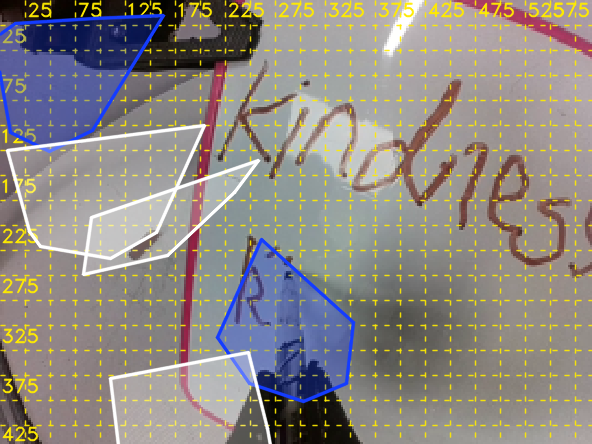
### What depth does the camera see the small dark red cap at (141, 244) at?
approximately 0.332 metres

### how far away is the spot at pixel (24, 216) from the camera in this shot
approximately 0.387 metres

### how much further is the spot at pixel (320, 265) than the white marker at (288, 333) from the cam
approximately 0.036 metres

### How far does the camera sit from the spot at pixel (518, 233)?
approximately 0.103 metres

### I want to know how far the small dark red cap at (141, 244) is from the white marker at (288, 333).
approximately 0.282 metres

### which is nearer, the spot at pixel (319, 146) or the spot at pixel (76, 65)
the spot at pixel (319, 146)

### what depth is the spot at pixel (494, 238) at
approximately 0.107 metres

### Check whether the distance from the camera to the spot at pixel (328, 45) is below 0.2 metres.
yes

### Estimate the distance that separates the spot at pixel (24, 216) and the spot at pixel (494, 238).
approximately 0.574 metres

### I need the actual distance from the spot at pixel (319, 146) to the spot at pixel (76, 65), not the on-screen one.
approximately 0.544 metres

